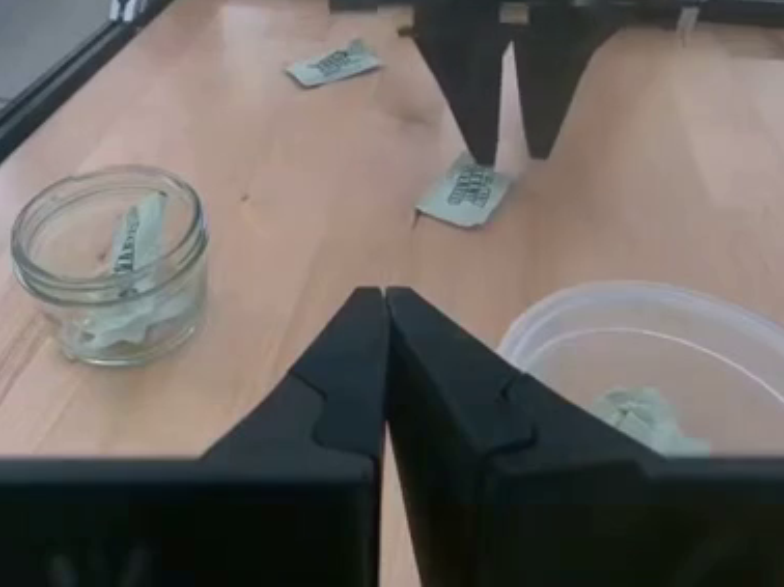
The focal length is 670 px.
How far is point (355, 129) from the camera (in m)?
0.39
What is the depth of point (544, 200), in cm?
34.2
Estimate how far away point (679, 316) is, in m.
0.22
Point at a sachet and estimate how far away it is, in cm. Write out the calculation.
Pixel: (463, 187)
Edge pixels: (439, 180), (493, 211)
Span in the image = √((493 - 439)² + (211 - 180)²) = 62 px
Actual span ≈ 3.3 cm
Depth = focal length · actual span / span in the image = 670 · 3.3 / 62 = 35.7 cm
